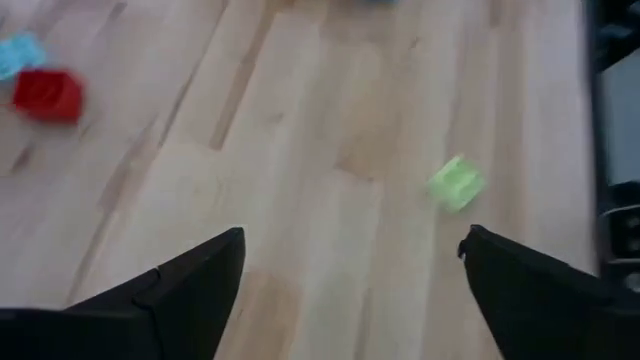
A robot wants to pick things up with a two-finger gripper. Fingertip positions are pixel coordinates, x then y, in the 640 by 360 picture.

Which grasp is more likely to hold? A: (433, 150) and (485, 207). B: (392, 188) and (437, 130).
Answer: A

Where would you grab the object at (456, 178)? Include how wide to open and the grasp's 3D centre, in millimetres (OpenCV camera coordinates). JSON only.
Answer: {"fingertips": [[422, 203], [472, 163]], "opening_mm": 61, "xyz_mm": [103, 0, 264]}

